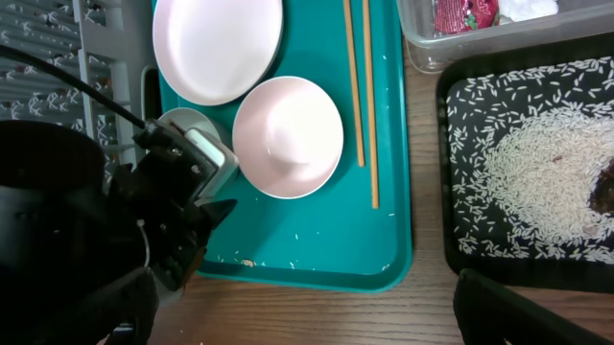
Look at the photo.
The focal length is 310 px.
1. Lateral shift needed to align the end effector with the black tray at (582, 276)?
9.1 inches to the right
2. Lateral shift needed to align the end effector with the chopstick at (357, 118)?
2.1 inches to the right
3. Lateral shift needed to align the end effector with the white bowl at (216, 34)?
4.3 inches to the left
4. how far in front of the tool tip is the chopstick at (357, 118), along the approach
Approx. 9.5 inches
5. The white bowl at (216, 34) — how far ahead of the fingertips along the approach axis?
Approx. 13.4 inches
6. Determine if the end effector, advanced 10 inches along its pointing direction, would still be short of the black tray at (582, 276).
No
